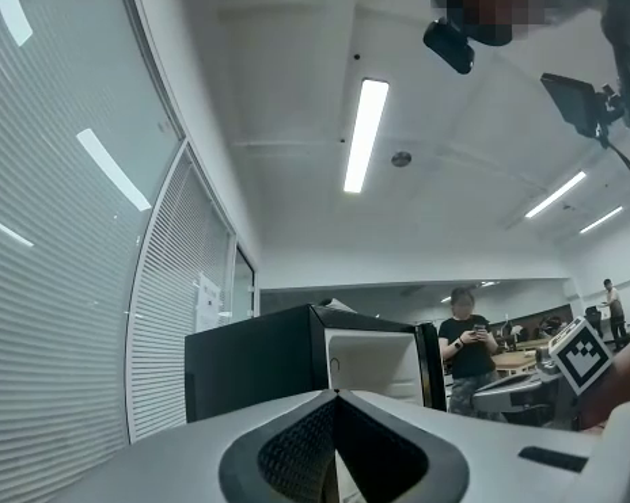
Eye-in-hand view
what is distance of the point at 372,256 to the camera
3.18 metres
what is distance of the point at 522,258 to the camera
3.32 metres
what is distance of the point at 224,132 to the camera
1.82 metres
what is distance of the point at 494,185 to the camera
2.89 metres
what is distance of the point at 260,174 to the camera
2.82 metres
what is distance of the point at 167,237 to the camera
0.98 metres
